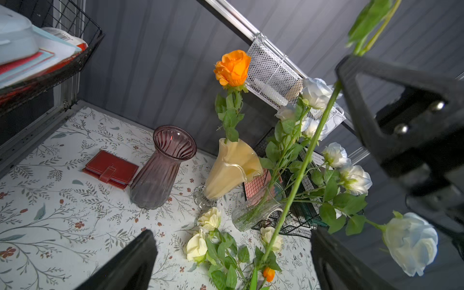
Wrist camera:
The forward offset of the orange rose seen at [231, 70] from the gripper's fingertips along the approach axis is 0.282 metres.
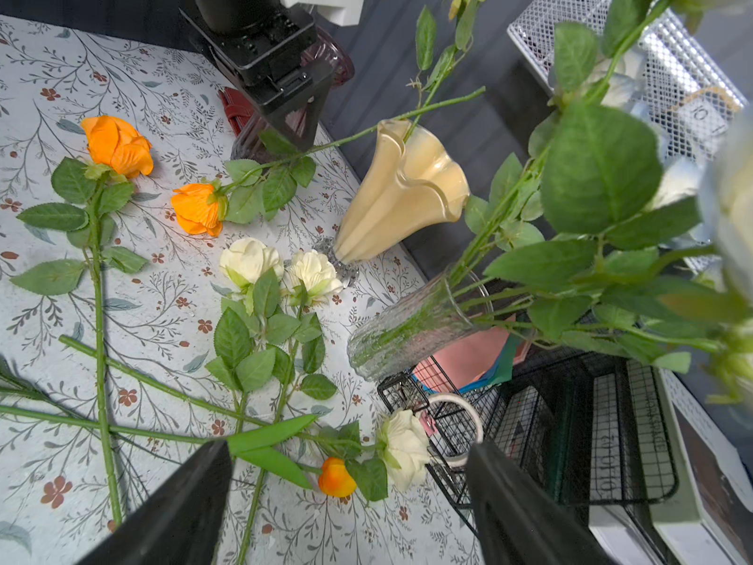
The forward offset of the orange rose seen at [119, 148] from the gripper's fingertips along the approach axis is 0.320 metres.
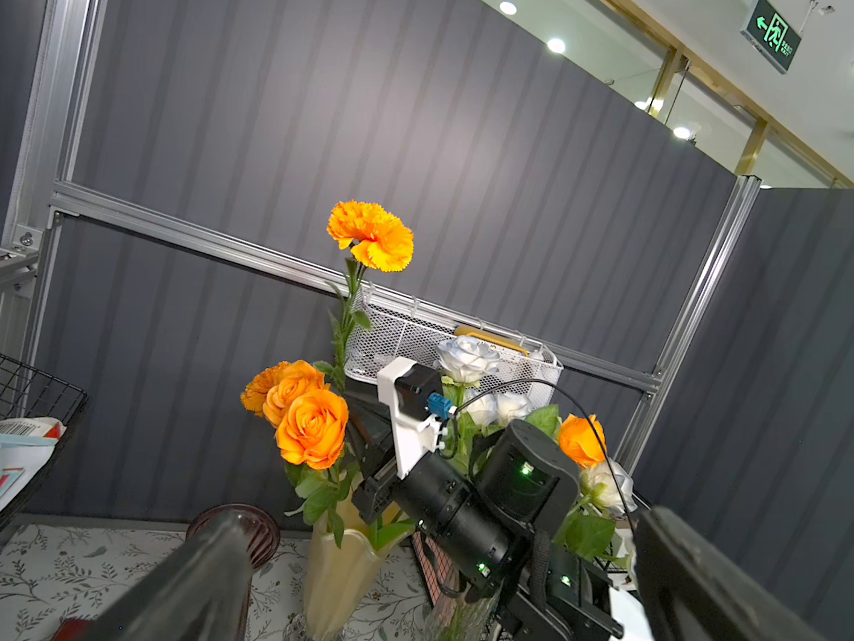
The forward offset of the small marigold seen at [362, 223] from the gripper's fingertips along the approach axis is 0.303 metres.
